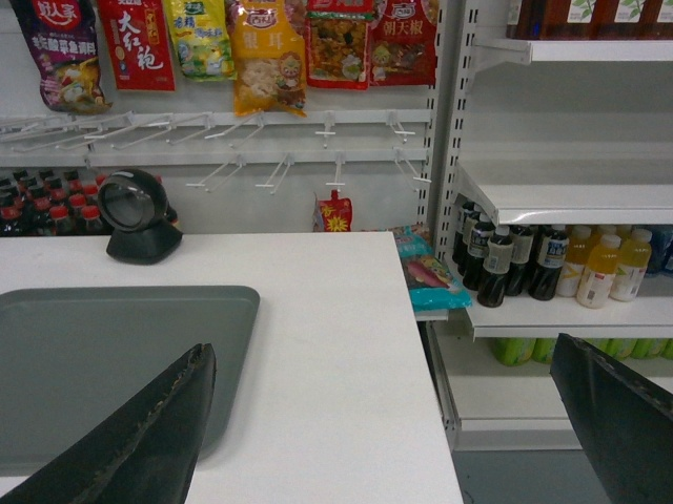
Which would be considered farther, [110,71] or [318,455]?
[110,71]

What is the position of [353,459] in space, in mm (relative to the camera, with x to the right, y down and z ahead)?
(6, 171, 357)

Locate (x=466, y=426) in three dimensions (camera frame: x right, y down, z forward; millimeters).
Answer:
(301, 424, 1058)

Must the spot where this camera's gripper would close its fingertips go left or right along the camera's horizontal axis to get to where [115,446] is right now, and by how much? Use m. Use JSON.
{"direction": "left", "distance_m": 0.046}

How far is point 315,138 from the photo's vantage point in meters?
1.073

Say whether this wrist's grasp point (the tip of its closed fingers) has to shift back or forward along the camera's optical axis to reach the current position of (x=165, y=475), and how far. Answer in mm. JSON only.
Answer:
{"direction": "back", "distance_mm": 23}

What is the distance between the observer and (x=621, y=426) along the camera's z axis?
0.079m

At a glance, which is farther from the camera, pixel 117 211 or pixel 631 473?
pixel 117 211

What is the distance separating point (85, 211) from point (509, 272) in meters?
0.963

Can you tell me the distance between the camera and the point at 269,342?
1.584 feet

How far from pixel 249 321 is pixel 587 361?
0.453 metres

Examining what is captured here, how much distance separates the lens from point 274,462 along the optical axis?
35.3cm

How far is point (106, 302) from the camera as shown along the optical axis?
21.50 inches

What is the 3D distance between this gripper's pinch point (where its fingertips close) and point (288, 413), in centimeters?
32.8

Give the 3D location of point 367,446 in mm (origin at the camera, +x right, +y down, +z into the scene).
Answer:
(19, 165, 368)

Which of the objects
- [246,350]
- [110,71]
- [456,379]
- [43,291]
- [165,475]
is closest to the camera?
[165,475]

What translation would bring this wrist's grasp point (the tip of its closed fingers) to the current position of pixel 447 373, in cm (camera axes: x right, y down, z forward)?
(26.7, 29.1, 105.0)

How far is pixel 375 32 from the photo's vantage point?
93.4 cm

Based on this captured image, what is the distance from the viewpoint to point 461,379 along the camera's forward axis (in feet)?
3.746

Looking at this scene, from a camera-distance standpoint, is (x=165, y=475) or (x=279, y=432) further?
(x=279, y=432)

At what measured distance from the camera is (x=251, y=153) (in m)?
1.084

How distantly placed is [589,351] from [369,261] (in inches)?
21.70

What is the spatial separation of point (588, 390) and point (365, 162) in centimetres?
106.4

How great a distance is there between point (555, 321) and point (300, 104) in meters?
0.784

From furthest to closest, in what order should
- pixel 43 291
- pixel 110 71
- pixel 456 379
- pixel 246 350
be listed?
1. pixel 456 379
2. pixel 110 71
3. pixel 43 291
4. pixel 246 350

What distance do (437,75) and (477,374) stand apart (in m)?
0.790

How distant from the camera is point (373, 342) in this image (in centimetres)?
48.5
